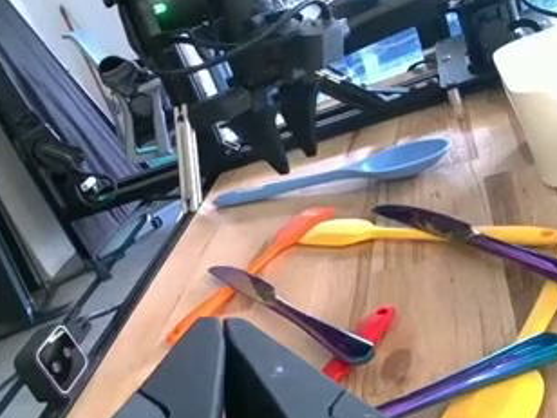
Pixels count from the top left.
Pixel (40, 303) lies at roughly 316.3 cm from the camera.
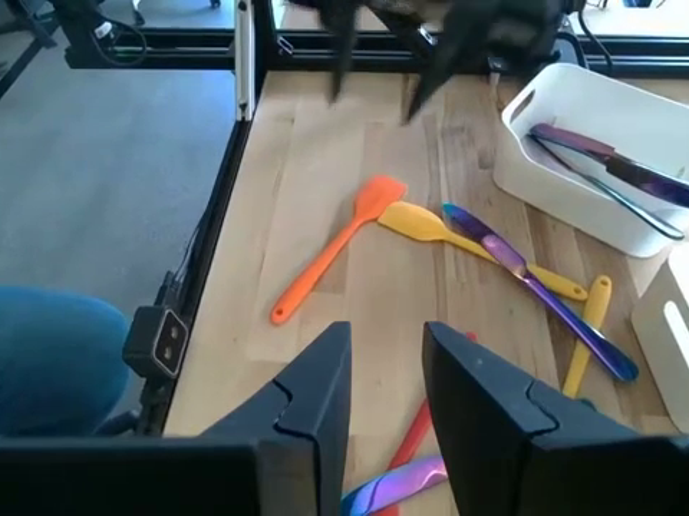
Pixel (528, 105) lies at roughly 50.9 cm from the camera.
